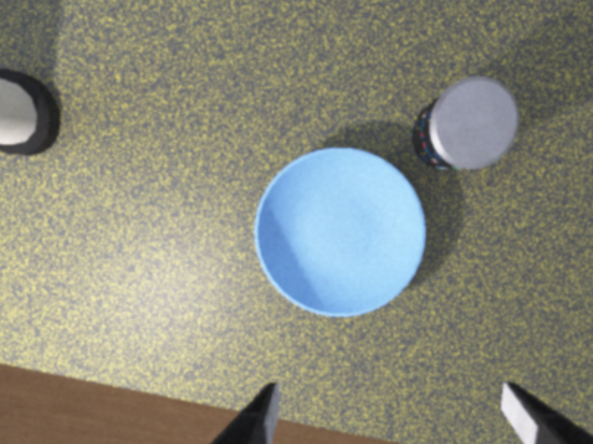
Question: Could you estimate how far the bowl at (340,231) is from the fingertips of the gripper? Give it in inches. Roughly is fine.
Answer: 12

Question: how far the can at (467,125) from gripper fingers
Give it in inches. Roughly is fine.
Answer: 10

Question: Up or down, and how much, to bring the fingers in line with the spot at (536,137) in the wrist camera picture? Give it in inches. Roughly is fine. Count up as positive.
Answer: +5

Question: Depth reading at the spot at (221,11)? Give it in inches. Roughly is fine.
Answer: 16

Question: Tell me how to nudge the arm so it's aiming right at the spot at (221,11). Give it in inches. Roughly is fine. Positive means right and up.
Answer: (-6, +10)

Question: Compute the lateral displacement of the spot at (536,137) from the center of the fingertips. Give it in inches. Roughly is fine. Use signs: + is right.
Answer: +8

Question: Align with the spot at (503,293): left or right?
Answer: right

